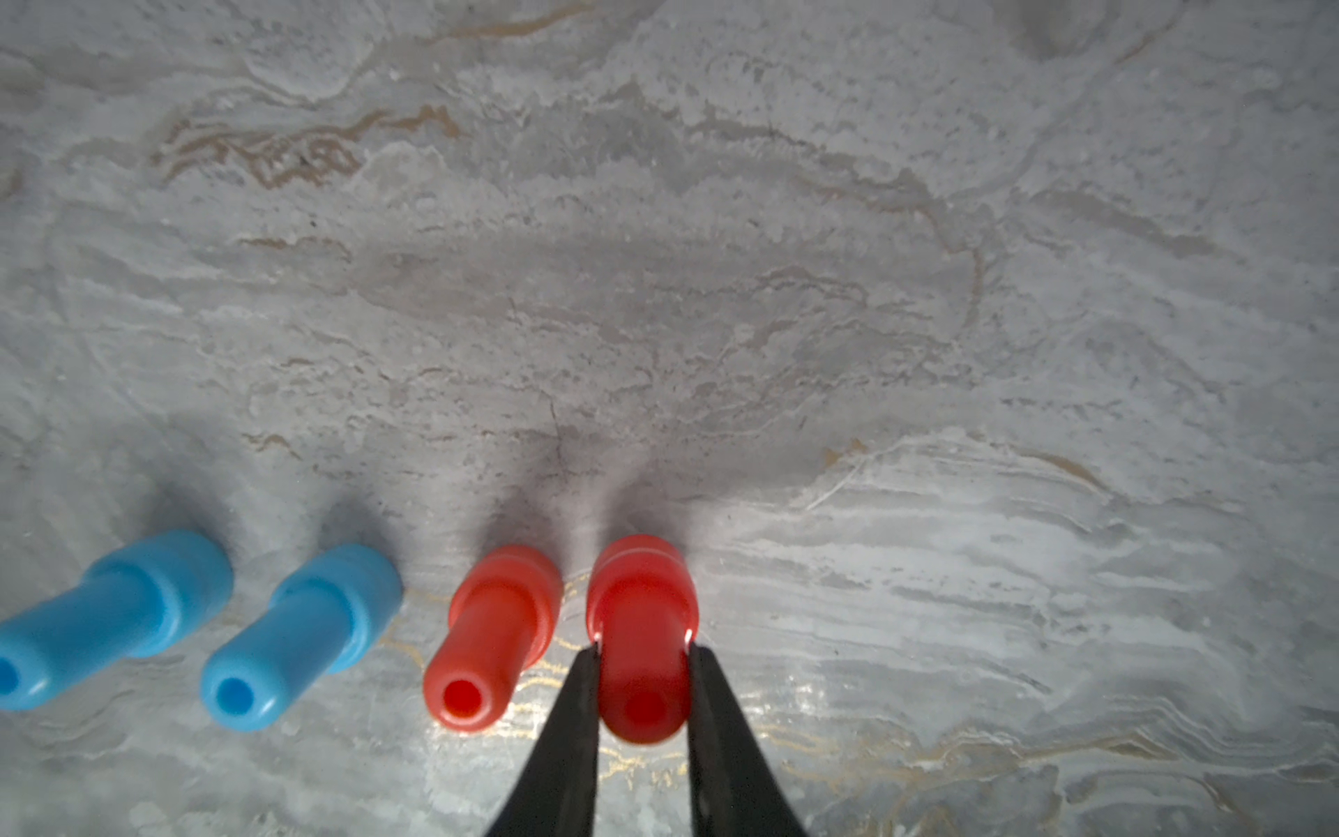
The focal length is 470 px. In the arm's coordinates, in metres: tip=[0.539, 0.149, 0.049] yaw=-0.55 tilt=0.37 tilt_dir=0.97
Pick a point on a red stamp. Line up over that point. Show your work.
Red stamp: at (641, 602)
Where the gripper would land: (652, 676)
Offset right in the picture ~ -0.002 m
Offset up in the picture ~ 0.013 m
Picture right, in the arm's axes = (cos(yaw), sin(yaw)) = (cos(-0.55), sin(-0.55)) = (0.853, -0.523)
Picture up, in the arm's axes = (-sin(yaw), cos(yaw)) = (0.523, 0.853)
Move = offset right * picture right + offset up * picture up = -0.002 * (0.853, -0.523) + 0.013 * (0.523, 0.853) = (0.005, 0.012) m
Goal = tip + move = (0.539, 0.149) + (0.005, 0.012) = (0.544, 0.161) m
Length of the move = sqrt(0.005**2 + 0.012**2) = 0.013 m
Lined up already (within 0.02 m)? 0.013 < 0.02, so yes
